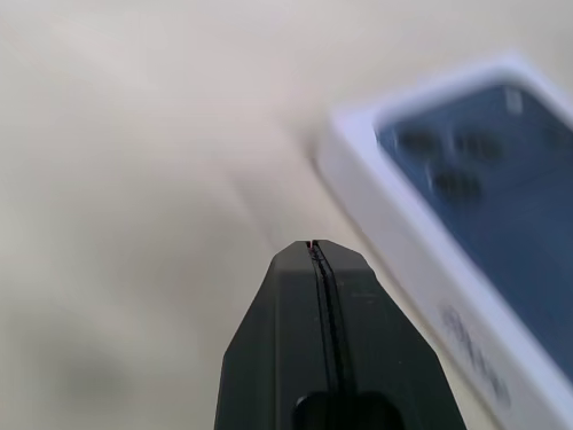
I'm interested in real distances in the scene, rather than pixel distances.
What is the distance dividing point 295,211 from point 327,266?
0.064 meters

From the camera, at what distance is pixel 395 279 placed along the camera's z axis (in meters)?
0.135

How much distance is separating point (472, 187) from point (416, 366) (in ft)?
0.272

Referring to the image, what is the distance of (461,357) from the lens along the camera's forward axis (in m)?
0.121

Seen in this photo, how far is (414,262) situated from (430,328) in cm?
2.0

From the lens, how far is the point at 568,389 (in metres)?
0.103

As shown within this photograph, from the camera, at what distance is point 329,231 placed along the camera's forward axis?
0.139m

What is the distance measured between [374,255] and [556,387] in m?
0.056

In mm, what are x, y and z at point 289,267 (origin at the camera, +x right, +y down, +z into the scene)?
(0, 9, 77)

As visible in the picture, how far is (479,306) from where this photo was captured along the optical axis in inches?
4.36

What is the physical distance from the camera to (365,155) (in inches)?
5.20

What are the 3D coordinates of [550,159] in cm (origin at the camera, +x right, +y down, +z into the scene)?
(8.3, -1.7, 14.3)

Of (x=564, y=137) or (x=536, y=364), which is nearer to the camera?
(x=536, y=364)

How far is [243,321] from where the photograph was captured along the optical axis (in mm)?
72

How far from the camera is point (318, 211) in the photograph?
0.143 meters

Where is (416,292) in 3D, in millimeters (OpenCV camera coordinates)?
(37, 22, 129)

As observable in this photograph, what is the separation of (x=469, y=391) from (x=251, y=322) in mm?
80

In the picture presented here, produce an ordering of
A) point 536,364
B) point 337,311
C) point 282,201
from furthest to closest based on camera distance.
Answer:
point 282,201
point 536,364
point 337,311

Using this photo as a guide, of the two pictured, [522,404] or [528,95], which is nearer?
[522,404]

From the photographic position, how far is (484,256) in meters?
0.118

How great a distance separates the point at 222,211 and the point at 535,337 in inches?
3.47

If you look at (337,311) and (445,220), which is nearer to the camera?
(337,311)

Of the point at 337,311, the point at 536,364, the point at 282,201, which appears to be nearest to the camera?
the point at 337,311
